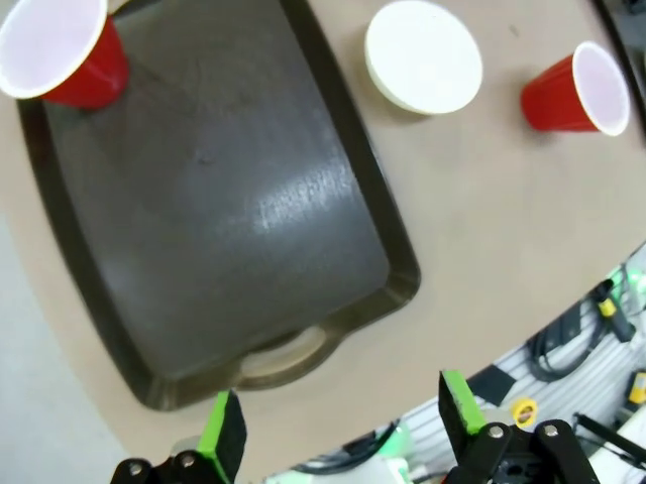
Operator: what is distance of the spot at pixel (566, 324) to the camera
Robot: 560 mm.
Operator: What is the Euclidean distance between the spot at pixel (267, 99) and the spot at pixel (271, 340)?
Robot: 216 mm.
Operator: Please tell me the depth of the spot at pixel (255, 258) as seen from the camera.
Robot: 314 mm.
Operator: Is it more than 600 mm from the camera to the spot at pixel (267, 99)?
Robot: No.
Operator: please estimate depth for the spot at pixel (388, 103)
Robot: 327 mm.
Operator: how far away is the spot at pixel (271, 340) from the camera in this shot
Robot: 325 mm.
